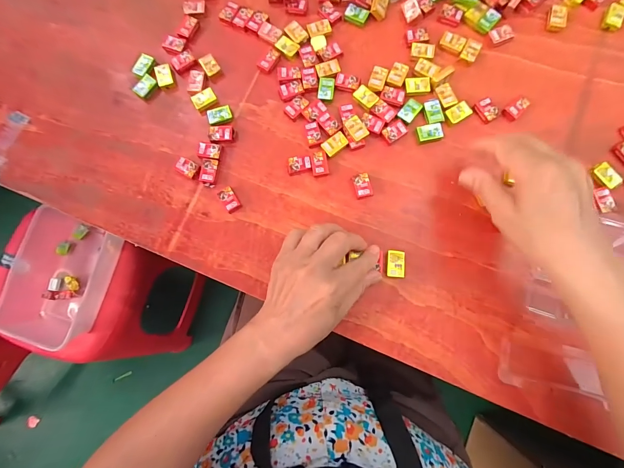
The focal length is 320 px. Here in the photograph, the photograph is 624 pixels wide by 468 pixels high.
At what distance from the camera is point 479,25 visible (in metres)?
0.355

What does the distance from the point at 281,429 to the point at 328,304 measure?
0.539 feet

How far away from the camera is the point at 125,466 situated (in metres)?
0.256

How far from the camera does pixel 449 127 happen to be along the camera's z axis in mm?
340

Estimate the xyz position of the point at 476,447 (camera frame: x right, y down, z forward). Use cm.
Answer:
(40.5, 52.6, 78.6)

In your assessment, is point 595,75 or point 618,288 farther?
point 595,75

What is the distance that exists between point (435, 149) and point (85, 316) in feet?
2.081

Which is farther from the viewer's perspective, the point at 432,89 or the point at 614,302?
the point at 432,89

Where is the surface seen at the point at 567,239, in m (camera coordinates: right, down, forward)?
(0.180, 0.004, 0.224)

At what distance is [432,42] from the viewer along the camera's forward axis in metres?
0.355

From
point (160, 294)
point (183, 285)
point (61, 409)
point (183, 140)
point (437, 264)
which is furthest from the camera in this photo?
point (61, 409)

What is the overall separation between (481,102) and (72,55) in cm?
45.3

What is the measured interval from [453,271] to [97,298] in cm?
61.2

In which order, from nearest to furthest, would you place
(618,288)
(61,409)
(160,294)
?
(618,288) < (160,294) < (61,409)

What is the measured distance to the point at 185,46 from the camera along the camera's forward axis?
0.364 meters

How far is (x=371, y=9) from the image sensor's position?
0.357m

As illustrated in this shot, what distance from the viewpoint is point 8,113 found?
358mm

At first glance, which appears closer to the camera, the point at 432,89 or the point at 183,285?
the point at 432,89

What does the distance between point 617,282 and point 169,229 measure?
37.8cm

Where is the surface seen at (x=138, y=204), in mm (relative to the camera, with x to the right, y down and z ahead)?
(-186, -31, 340)

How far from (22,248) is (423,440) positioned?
72.8 cm

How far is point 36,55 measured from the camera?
35.6 cm

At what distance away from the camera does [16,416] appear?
88.8cm
